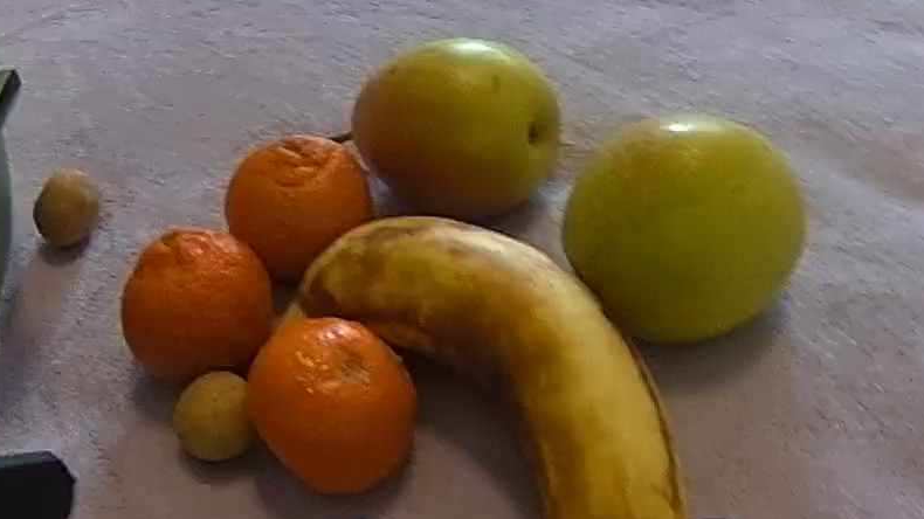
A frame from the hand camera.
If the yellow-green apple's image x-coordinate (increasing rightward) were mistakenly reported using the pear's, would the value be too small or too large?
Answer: Too small
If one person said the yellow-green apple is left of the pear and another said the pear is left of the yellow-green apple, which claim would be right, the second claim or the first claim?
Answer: The second claim
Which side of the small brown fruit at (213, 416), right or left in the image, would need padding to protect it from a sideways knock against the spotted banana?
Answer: Right
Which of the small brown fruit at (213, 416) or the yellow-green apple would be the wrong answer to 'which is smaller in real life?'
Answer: The yellow-green apple
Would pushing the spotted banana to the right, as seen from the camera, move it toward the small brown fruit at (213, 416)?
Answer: No
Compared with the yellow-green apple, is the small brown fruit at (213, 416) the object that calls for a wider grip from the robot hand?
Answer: No
